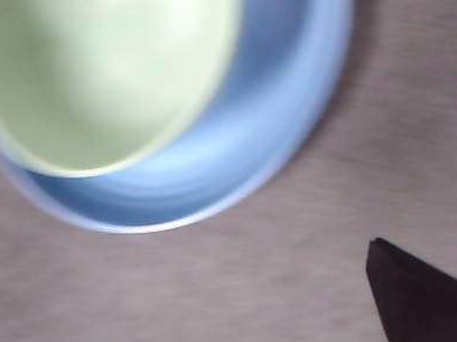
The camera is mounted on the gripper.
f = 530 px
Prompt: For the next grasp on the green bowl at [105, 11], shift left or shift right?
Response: left

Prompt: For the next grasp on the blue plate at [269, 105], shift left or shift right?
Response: right

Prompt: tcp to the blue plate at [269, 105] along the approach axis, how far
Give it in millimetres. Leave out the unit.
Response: 139

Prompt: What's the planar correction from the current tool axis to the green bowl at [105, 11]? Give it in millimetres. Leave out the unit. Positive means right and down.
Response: [-37, -29]

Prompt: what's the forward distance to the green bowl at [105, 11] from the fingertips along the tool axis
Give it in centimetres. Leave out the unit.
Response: 18.2

